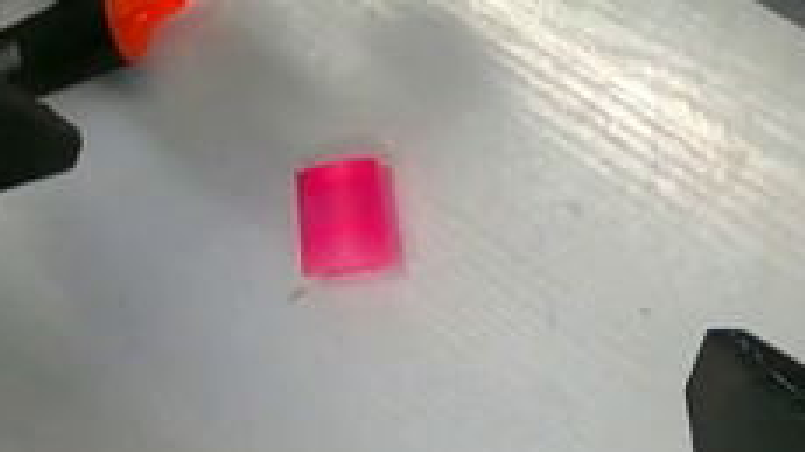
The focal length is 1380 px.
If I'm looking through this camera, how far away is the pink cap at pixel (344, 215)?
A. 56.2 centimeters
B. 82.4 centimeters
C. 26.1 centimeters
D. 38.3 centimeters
D
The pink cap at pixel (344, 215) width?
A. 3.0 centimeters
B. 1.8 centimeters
A
